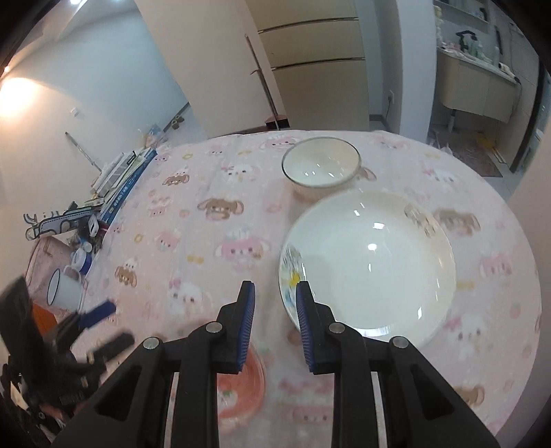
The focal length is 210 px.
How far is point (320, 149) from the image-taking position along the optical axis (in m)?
0.323

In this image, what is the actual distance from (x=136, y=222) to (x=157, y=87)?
10.122 ft

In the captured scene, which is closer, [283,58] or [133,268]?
[133,268]

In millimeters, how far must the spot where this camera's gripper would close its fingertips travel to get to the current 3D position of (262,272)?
159

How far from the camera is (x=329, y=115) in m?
1.111

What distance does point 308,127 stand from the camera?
1.216 m

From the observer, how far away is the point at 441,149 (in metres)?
1.164

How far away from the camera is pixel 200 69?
1239mm

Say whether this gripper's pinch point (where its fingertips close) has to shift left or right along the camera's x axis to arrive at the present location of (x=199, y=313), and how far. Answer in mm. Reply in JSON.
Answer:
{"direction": "left", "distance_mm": 110}

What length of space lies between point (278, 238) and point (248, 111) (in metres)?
1.590

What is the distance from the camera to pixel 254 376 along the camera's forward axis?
178mm

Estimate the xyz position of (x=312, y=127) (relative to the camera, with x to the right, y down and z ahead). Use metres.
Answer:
(0.235, -0.668, 1.213)

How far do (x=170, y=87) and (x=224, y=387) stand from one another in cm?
367.4

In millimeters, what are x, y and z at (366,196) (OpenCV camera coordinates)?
(117, -47, 251)

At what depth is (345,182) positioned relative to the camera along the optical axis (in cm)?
25.8

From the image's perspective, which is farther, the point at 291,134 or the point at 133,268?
the point at 291,134

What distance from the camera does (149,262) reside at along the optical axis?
35.6 centimetres

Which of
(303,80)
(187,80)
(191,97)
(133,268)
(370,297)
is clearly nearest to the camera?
(370,297)

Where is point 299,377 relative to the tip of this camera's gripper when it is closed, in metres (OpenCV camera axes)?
(0.026, 0.129, 0.071)

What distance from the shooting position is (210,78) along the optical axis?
130.6 cm

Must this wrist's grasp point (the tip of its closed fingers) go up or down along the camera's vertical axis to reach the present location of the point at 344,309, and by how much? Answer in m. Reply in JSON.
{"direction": "down", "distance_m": 0.053}

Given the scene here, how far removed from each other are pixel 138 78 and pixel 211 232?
10.281 ft

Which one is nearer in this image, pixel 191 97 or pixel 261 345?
pixel 261 345

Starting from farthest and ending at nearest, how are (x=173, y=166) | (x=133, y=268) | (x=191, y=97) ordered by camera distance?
(x=191, y=97)
(x=173, y=166)
(x=133, y=268)

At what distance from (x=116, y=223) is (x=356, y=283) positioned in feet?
1.949

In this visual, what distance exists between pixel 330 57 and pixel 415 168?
92.9 centimetres

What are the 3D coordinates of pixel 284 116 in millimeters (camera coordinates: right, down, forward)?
(66, -869, 1423)
